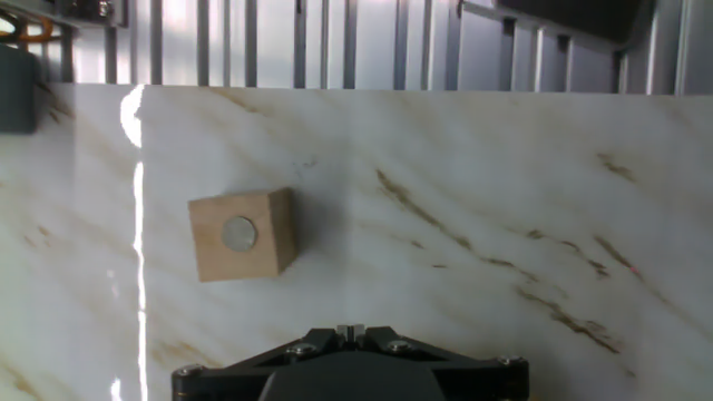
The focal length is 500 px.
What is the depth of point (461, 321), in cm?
40.1
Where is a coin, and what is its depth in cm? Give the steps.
Pixel: (238, 233)
Opposite edges: (239, 216), (239, 251)
Size in pixels = 251 - 216 = 35 px
Real size ≈ 2.4 cm
Distance = focal length · real size / size in pixels = 500 · 2.4 / 35 = 34.3 cm
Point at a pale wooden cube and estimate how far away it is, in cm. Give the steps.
Pixel: (273, 241)
Opposite edges: (194, 241), (295, 230)
Size in pixels = √((295 - 194)² + (241 - 230)²) = 102 px
Real size ≈ 7.7 cm
Distance = focal length · real size / size in pixels = 500 · 7.7 / 102 = 37.7 cm
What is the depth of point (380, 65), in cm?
39.5
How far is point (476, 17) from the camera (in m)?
0.38
